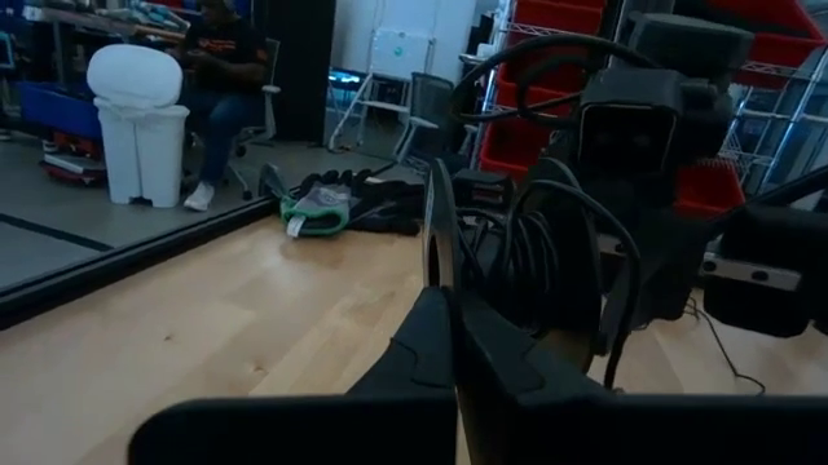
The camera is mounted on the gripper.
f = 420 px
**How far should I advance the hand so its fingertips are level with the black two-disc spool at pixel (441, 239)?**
~1.7 cm

